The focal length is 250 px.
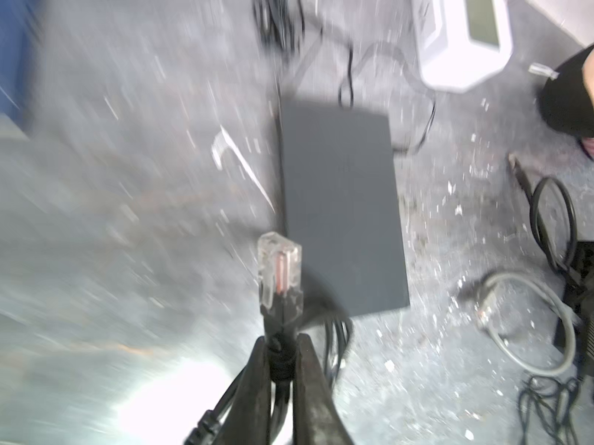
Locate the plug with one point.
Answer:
[279,270]

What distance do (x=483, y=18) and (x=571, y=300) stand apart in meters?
0.33

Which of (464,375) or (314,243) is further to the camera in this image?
(464,375)

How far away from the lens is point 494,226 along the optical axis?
30.2 cm

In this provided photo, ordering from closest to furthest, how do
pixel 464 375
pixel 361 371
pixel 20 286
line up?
pixel 20 286 → pixel 361 371 → pixel 464 375

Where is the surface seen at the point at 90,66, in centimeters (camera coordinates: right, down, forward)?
(-14.5, -10.3, 16.2)

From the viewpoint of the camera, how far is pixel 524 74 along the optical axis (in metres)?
0.36

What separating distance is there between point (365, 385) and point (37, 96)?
31.2 centimetres

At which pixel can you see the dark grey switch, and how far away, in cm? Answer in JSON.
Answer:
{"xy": [342, 200], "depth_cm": 19.9}

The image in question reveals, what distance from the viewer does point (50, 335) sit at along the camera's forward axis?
0.14 m

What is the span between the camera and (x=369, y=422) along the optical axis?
0.22 m

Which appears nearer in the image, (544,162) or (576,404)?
(576,404)

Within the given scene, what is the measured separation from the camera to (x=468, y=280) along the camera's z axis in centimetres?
27.7

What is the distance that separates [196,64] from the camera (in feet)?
0.62

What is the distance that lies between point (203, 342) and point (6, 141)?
0.563ft

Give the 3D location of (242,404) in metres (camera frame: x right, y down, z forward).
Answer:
(-0.015, 0.045, 0.067)

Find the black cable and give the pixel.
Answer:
[341, 343]

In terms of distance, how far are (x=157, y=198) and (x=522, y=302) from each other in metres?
0.40

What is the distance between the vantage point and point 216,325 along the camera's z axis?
0.18 meters

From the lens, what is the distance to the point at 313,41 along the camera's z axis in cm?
23.3
